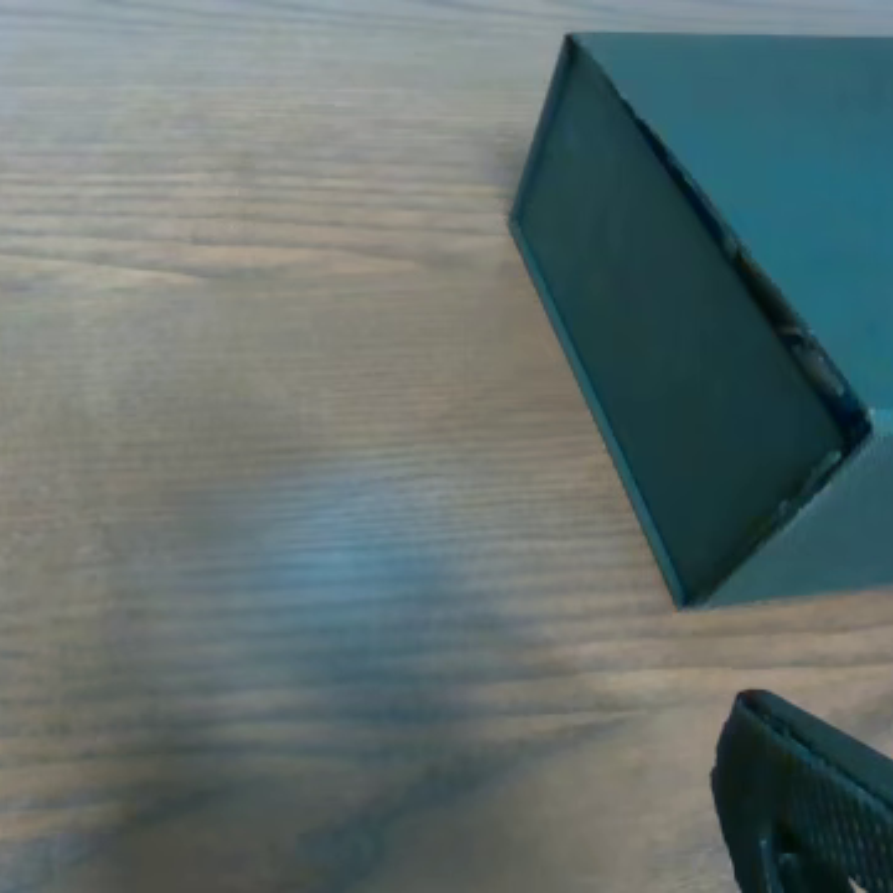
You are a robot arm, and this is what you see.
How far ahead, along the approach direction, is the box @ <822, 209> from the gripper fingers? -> 146 mm
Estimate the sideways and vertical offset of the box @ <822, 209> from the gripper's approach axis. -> 127 mm to the right; 36 mm up
